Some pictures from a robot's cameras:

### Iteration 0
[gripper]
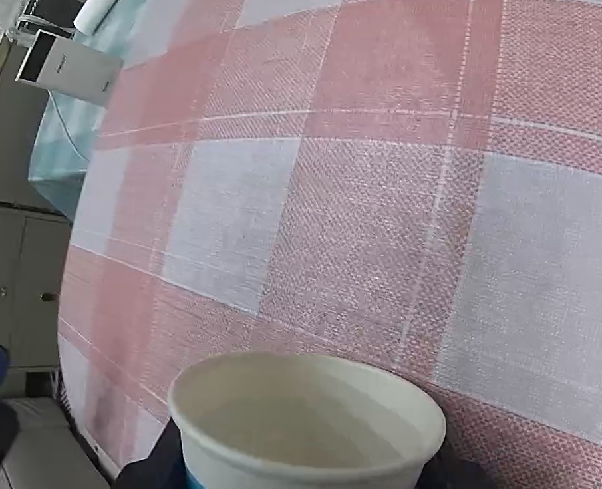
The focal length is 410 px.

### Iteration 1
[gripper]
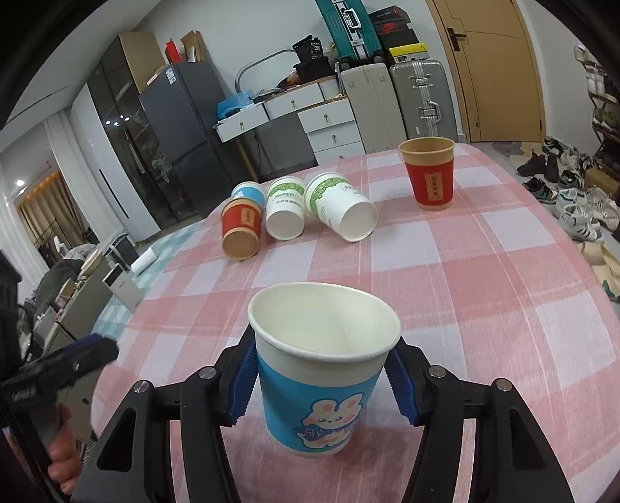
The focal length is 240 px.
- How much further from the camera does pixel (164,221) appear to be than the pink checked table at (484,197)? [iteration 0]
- 100 mm
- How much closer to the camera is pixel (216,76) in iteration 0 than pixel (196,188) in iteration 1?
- 1716 mm
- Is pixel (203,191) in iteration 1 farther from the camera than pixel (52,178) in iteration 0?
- yes
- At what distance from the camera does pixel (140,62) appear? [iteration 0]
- 292 mm
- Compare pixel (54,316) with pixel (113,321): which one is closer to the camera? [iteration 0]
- pixel (113,321)
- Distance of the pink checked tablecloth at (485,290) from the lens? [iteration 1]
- 166 mm
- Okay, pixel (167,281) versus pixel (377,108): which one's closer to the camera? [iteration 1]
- pixel (167,281)
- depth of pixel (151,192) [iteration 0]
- 236 mm
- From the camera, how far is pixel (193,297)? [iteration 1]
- 332 mm
